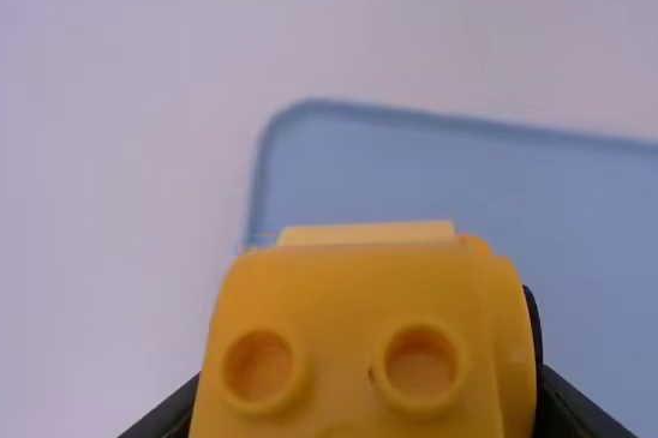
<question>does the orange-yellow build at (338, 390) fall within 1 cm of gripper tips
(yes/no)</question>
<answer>No.</answer>
